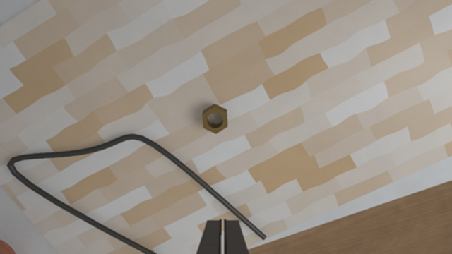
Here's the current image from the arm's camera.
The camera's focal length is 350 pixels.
Query: Going 400 mm along the direction the fingers point: short of the nut at 211,125 still?
1: Yes 2: No
Result: 2
Query: How deep is the spot at 442,27 relative to the fingertips, in the gripper's pointing direction?
1: 429 mm 2: 242 mm
Result: 2
Query: In this wrist-cam shot, is the nut at 211,125 right of the fingers?
1: Yes 2: No
Result: 2
Query: What horizontal-and-vertical displacement aligns the gripper with the spot at 442,27?
1: 214 mm left; 56 mm down 2: 214 mm right; 56 mm down 3: 214 mm left; 56 mm up 4: 214 mm right; 56 mm up
Result: 4
Query: would 400 mm of forward travel leave the gripper short of the spot at 106,56
1: Yes 2: No
Result: 2
Query: What is the distance between the camera and the spot at 167,193?
1: 403 mm 2: 255 mm 3: 161 mm
Result: 1
Query: Work out how far left or right the spot at 167,193 is from the claw.
1: 65 mm right 2: 65 mm left
Result: 2
